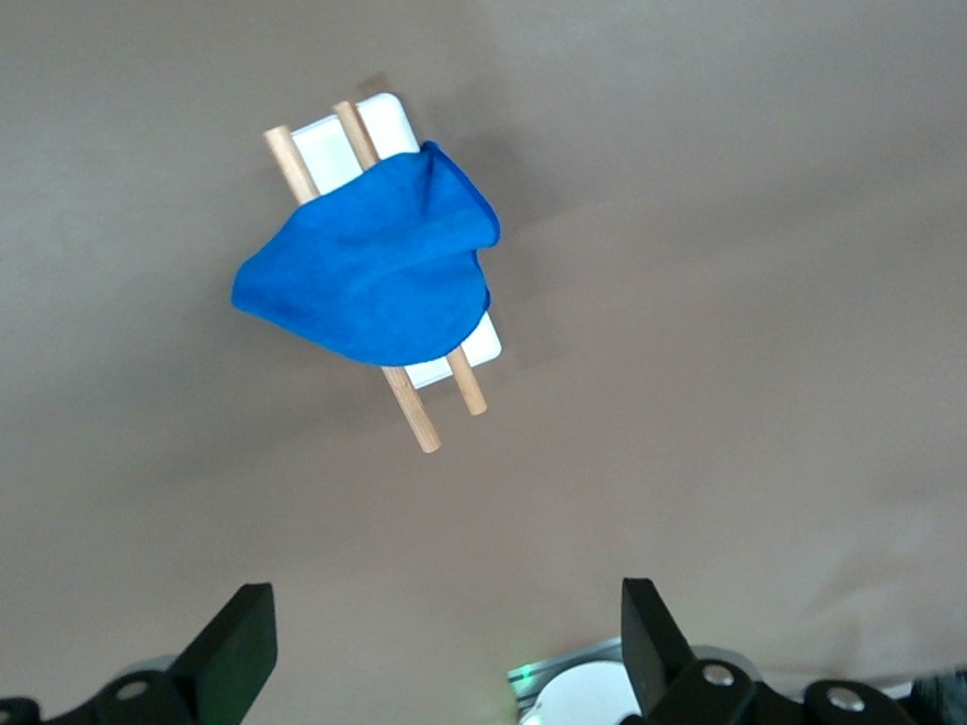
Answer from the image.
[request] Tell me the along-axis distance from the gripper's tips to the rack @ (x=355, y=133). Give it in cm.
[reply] 22.0 cm.
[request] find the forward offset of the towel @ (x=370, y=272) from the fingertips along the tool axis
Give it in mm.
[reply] 202 mm.
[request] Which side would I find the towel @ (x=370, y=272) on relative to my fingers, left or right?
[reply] Left.
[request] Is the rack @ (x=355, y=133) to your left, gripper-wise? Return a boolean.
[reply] True
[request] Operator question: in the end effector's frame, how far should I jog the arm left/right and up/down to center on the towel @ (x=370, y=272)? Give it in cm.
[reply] 6.1 cm left and 10.4 cm up.
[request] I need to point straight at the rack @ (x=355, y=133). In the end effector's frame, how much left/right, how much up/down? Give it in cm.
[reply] 7.3 cm left and 19.2 cm up.
